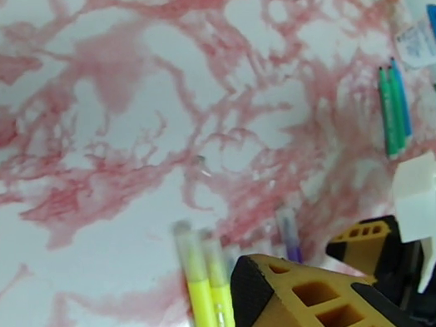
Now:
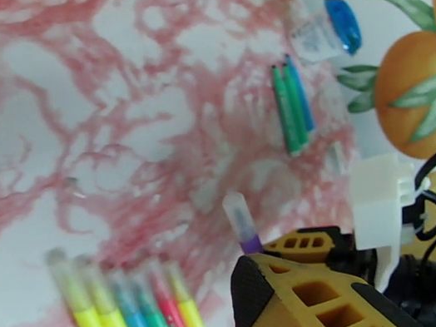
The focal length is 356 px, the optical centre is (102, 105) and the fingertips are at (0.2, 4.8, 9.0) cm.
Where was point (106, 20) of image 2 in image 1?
[236, 9]
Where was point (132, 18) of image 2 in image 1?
[259, 10]
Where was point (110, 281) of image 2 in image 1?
[227, 256]
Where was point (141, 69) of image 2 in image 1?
[266, 59]
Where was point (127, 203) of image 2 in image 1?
[246, 185]
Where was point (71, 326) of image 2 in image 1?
[182, 297]
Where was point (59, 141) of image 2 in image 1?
[192, 121]
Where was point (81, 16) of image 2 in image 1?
[214, 4]
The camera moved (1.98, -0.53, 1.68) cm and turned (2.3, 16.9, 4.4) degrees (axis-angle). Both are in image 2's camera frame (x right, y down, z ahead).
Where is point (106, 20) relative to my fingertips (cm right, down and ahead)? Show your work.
Match in image 1: (236, 9)
Lens distortion: too large to triangulate
Estimated depth ≈ 30.2 cm
Right of the camera ≈ 0.4 cm
Down from the camera ≈ -7.4 cm
From the fingertips = (right, down, depth) − fingertips = (0.4, -7.4, 30.2) − (0.2, 4.8, 9.0) = (0.2, -12.2, 21.2) cm
Would closing now pinch that exact spot? no
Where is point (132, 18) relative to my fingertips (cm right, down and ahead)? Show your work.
Match in image 1: (259, 10)
Lens distortion: small
With the camera's turn undone = (259, 10) rotated by (-2.3, -16.9, -4.4) degrees = (138, 25)
Disparity in y = 25 − 18 = 7 px, too small to triangulate
Estimated depth ≈ 31.9 cm
Right of the camera ≈ 2.8 cm
Down from the camera ≈ -8.0 cm
From the fingertips = (right, down, depth) − fingertips = (2.8, -8.0, 31.9) − (0.2, 4.8, 9.0) = (2.6, -12.8, 22.9) cm
Would closing now pinch that exact spot? no
